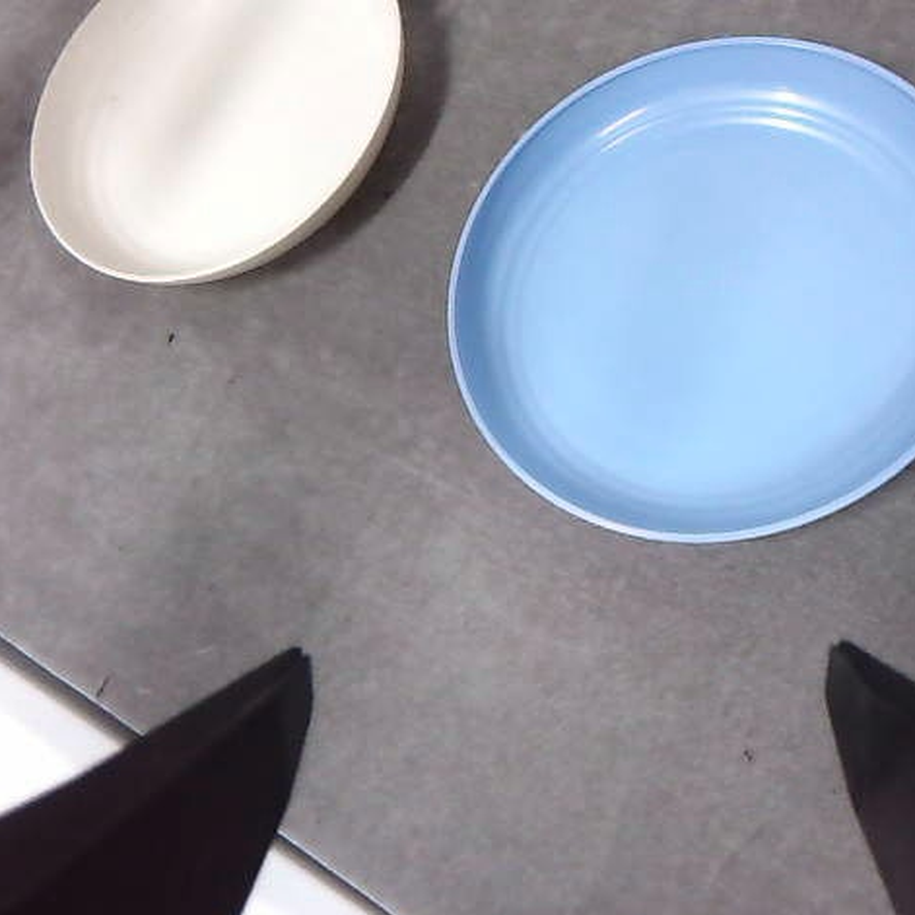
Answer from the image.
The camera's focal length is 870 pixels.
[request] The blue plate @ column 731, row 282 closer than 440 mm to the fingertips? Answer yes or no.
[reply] Yes.
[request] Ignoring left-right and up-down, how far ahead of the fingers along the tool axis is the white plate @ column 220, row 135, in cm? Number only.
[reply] 34.1
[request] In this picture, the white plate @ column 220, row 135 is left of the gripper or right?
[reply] left
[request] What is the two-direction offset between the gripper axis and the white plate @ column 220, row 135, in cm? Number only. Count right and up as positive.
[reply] (-16.5, 6.6)
